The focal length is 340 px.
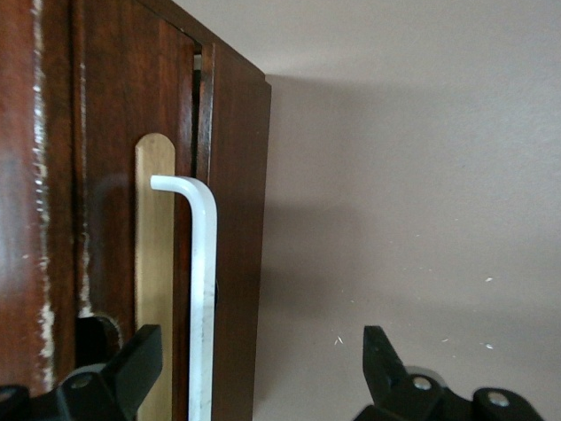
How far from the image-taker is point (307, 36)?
29.6cm

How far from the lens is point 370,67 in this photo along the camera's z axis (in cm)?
28.1

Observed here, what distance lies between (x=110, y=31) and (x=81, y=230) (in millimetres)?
82

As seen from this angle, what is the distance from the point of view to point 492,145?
0.845 ft

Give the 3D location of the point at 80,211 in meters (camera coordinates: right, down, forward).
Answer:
(-0.079, 0.000, 0.136)

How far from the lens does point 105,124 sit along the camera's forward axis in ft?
0.467

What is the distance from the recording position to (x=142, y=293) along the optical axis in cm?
16.6

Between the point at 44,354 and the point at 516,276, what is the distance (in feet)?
0.987

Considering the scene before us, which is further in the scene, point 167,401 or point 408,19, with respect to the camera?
point 408,19

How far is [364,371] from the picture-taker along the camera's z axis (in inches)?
5.73

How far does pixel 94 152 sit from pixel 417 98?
0.237m

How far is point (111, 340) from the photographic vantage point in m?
0.155

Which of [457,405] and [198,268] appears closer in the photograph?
[457,405]

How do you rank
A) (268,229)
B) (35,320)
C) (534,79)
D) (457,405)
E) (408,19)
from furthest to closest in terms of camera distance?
(268,229) → (408,19) → (534,79) → (35,320) → (457,405)

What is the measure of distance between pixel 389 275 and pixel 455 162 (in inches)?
4.15

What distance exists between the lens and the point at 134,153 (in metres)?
0.157

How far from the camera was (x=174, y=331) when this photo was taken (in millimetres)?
184

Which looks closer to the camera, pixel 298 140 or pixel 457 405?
pixel 457 405

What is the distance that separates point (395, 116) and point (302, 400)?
0.274 metres

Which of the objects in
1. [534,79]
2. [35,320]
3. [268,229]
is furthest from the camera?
[268,229]

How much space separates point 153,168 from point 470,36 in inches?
9.80

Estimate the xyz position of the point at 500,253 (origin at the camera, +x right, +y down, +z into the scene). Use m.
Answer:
(0.170, 0.033, 0.262)

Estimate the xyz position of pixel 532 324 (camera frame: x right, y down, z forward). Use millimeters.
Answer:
(193, 88, 259)
